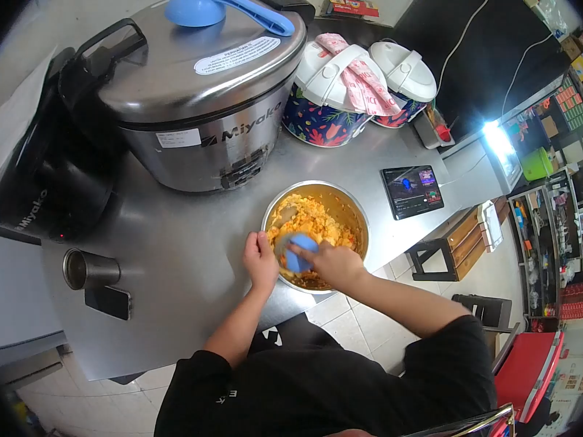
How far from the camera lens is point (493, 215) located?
1.12 meters

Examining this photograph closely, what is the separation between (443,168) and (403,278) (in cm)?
99.7

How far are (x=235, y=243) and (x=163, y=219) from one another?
198mm

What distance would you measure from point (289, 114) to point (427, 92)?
1.478ft

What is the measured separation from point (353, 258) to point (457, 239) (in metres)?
1.16

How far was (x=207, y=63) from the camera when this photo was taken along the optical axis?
0.666 ft

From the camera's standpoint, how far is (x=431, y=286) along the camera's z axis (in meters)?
1.53

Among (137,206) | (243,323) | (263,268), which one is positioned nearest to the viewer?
(243,323)

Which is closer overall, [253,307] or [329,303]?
[253,307]

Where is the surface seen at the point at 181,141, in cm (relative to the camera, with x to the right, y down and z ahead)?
(-15.0, -10.4, 26.5)

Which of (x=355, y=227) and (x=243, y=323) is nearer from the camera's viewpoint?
(x=243, y=323)

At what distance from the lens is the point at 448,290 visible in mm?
1570

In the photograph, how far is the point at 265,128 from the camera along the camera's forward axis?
0.40m

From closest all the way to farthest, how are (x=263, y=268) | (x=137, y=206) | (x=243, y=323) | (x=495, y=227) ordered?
(x=243, y=323) → (x=263, y=268) → (x=137, y=206) → (x=495, y=227)

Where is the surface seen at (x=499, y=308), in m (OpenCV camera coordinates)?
(1.604, 0.718, 1.054)

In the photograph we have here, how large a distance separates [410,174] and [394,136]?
0.16 m

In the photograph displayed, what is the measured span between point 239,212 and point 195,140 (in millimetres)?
300

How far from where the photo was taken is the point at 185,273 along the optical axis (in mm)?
476

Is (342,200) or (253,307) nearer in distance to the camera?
(253,307)

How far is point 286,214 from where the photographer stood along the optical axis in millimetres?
538

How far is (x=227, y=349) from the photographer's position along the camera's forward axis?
317mm

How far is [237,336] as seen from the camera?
33.3 cm

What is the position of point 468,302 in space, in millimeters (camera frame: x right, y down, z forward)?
(1494, 724, 1365)
